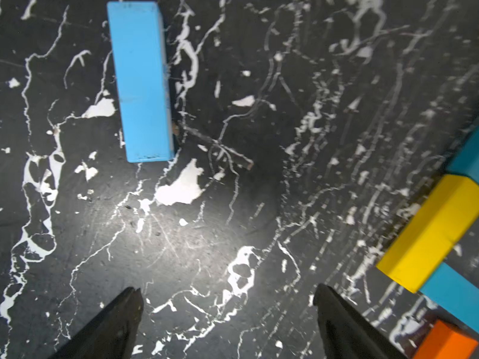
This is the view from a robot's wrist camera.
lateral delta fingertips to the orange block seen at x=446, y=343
right by 195 millimetres
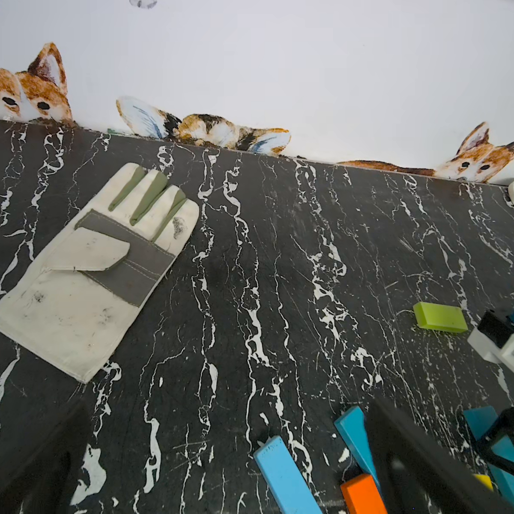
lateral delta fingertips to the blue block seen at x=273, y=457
right by 41 millimetres
